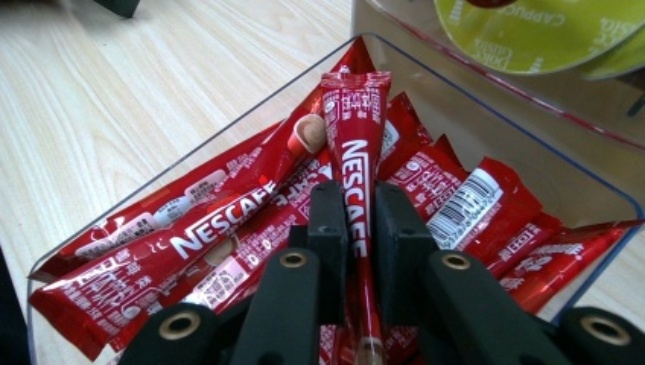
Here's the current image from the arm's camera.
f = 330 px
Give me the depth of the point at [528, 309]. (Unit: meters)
Close to 0.089 m.
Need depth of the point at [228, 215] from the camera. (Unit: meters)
It's about 0.109 m away.
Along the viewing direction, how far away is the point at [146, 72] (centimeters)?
Approximately 25.9 cm.
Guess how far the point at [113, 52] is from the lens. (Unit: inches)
It's 10.8 in away.
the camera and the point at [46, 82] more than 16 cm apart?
yes
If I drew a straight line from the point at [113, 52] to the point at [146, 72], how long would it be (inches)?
Around 1.8 in.
